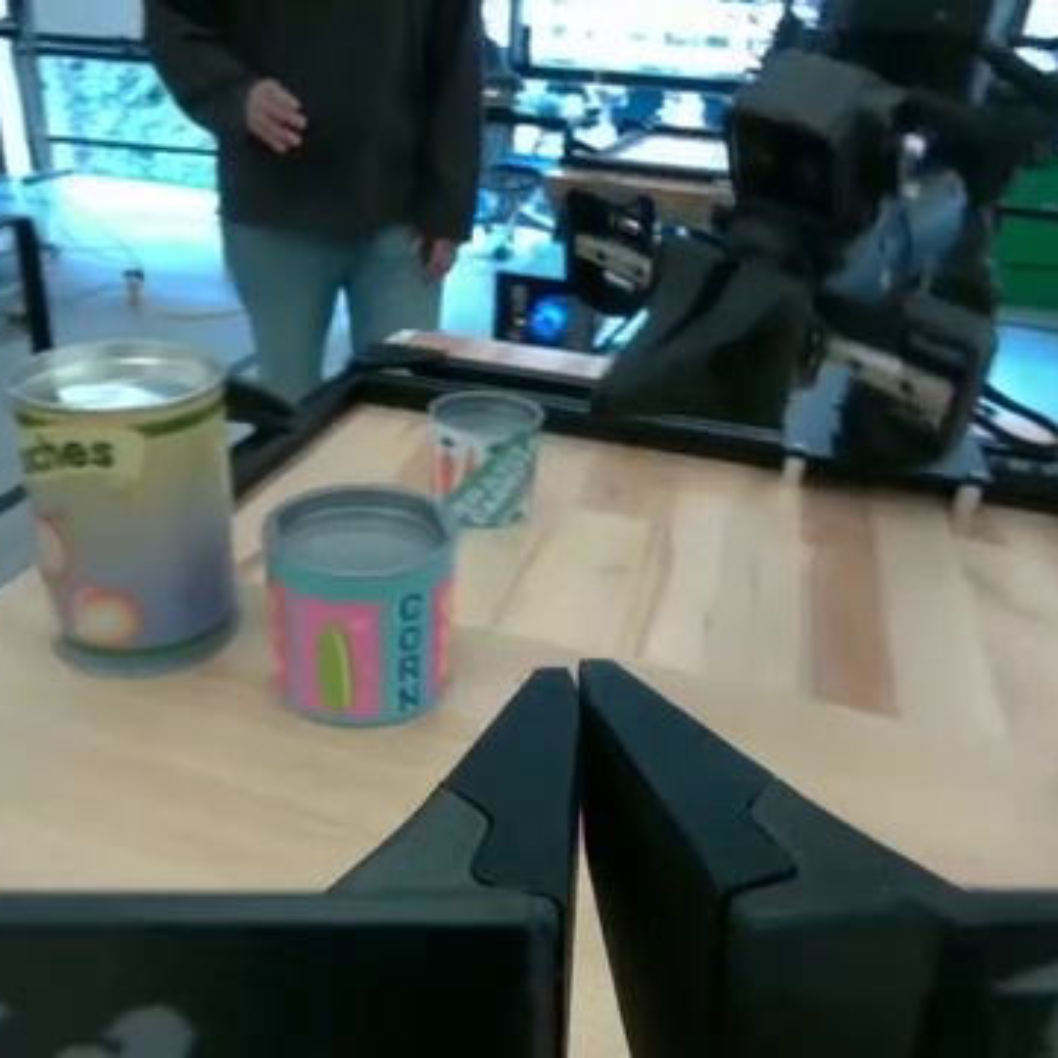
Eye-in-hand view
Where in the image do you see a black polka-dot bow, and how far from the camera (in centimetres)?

no black polka-dot bow in this image

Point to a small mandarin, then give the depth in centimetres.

not in view

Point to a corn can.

(x=360, y=601)

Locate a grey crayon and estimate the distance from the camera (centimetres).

no grey crayon visible

